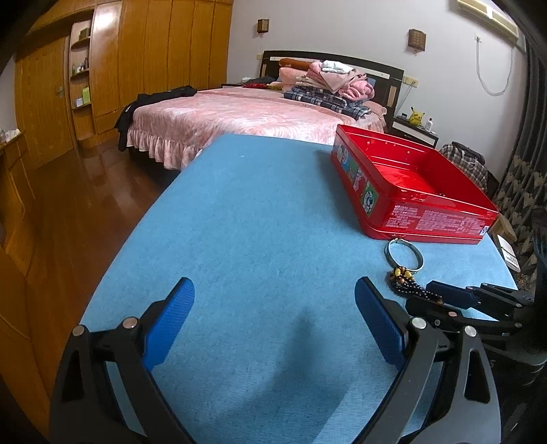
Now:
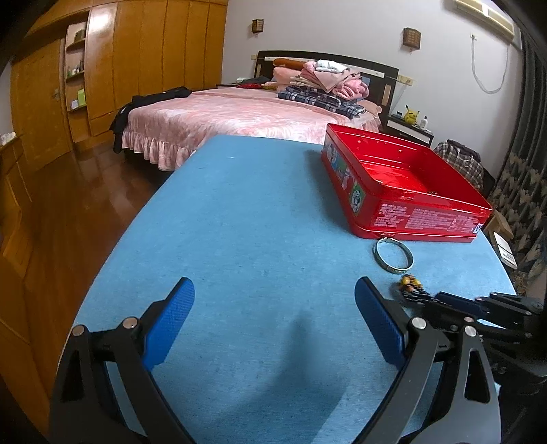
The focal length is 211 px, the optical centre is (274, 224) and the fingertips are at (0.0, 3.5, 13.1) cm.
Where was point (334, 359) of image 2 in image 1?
[350, 359]
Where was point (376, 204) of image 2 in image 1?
[388, 205]
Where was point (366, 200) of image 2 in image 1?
[379, 201]
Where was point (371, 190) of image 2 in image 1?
[384, 191]
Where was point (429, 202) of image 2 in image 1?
[438, 203]
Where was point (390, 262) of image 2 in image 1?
[401, 263]
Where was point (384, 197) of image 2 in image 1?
[397, 198]
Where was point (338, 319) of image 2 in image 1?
[355, 318]
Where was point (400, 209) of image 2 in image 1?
[411, 210]
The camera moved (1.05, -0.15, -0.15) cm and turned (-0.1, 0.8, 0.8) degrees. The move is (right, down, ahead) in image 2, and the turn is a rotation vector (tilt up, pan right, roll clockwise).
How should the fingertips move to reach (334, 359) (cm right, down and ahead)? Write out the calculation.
Same point in image 1: (350, 359)
Lens distortion: too large to triangulate
Depth by eye ≈ 12.0 cm
Right of the camera ≈ 4.1 cm
Down from the camera ≈ 9.4 cm
From the fingertips = (right, down, depth) - fingertips = (4.1, 9.4, 12.0) - (0.0, 3.5, 13.1) = (4.1, 5.9, -1.1) cm
Would closing now pinch that exact spot? no
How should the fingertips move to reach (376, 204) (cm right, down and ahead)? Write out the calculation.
Same point in image 1: (388, 205)
Lens distortion: too large to triangulate
Depth by eye ≈ 18.9 cm
Right of the camera ≈ 9.9 cm
Down from the camera ≈ -1.9 cm
From the fingertips = (right, down, depth) - fingertips = (9.9, -1.9, 18.9) - (0.0, 3.5, 13.1) = (9.9, -5.4, 5.8) cm
Would closing now pinch that exact spot? no
